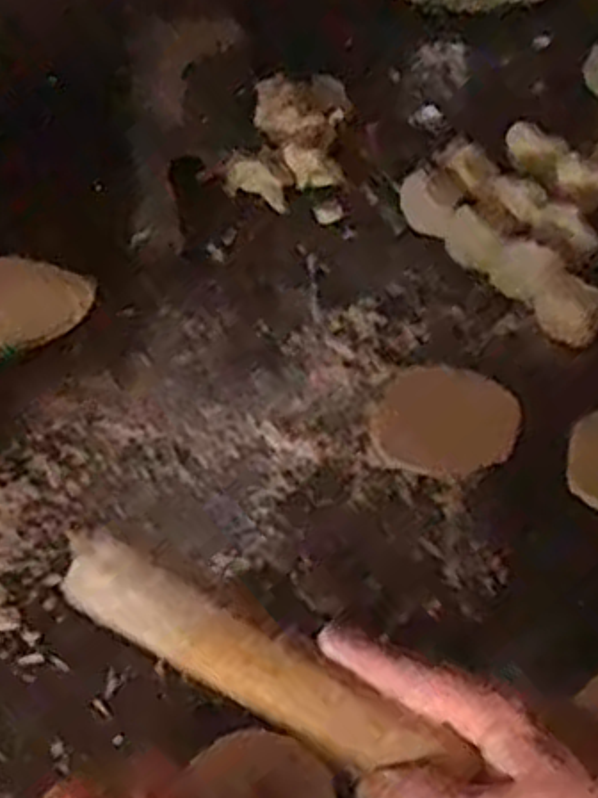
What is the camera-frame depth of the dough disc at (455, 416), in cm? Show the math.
Opposite edges: (369, 422), (522, 422)
Real size parallel to the image plane: about 8.5 cm
Apparent size = 522 - 369 = 153 px
Focal length: about 1170 px
Depth = focal length * real size / apparent size = 1170 * 8.5 / 153 = 65.0 cm
